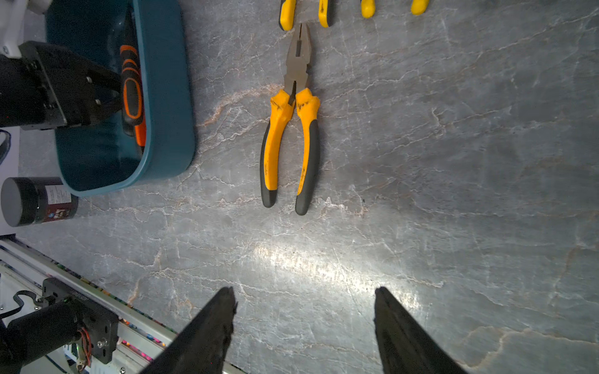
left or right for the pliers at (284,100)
left
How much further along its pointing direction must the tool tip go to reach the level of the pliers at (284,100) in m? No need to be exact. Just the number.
0.14
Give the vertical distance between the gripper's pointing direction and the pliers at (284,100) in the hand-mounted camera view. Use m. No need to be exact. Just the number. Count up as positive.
0.06
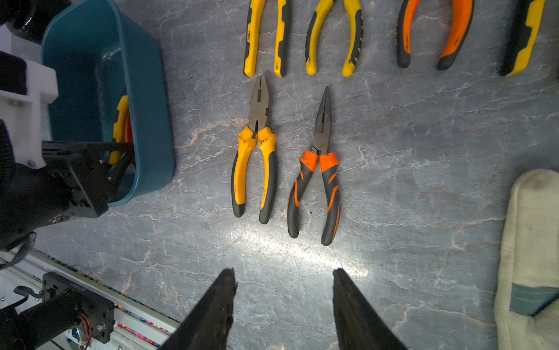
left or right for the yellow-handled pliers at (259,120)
left
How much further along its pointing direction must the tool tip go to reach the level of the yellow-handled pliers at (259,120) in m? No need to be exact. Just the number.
0.17
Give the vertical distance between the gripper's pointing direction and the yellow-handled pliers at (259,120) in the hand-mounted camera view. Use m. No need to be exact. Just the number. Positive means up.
0.03
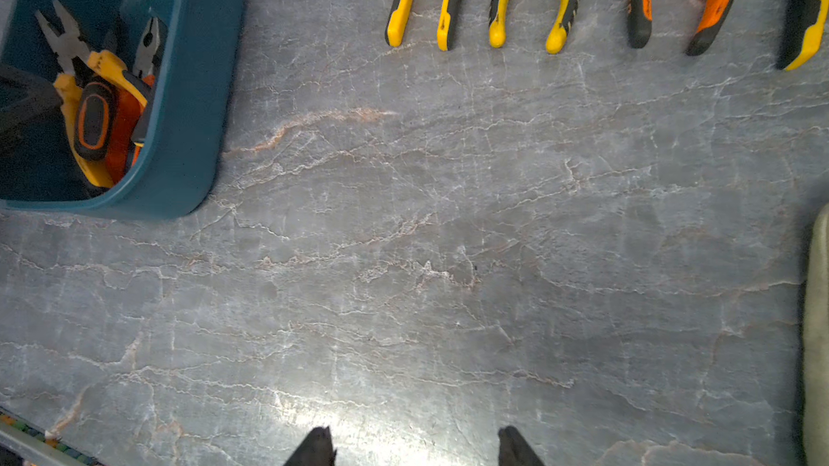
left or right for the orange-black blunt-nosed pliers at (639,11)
right
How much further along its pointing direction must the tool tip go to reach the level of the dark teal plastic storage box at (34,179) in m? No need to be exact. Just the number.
0.18
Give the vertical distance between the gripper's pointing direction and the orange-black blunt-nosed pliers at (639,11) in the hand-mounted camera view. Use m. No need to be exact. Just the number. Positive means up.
0.13
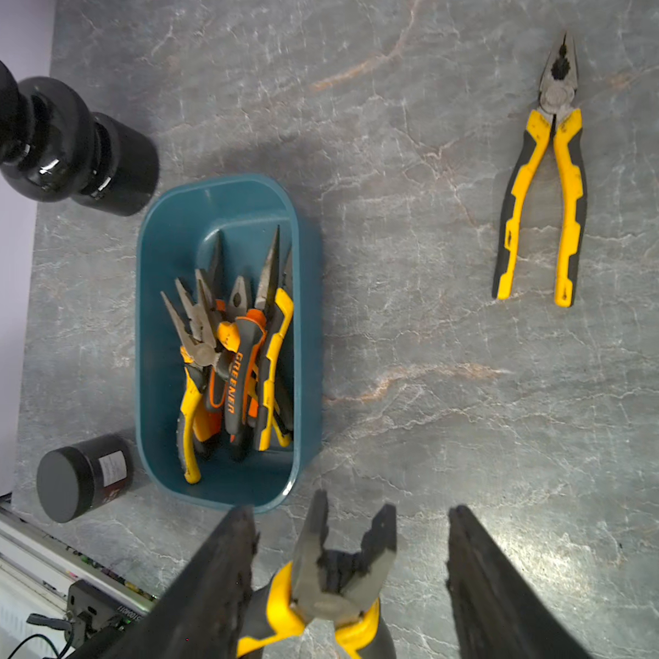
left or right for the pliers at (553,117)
right
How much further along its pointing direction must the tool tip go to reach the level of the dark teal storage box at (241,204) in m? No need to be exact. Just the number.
0.28
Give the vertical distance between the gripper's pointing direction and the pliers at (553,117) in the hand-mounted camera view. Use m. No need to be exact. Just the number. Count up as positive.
0.09
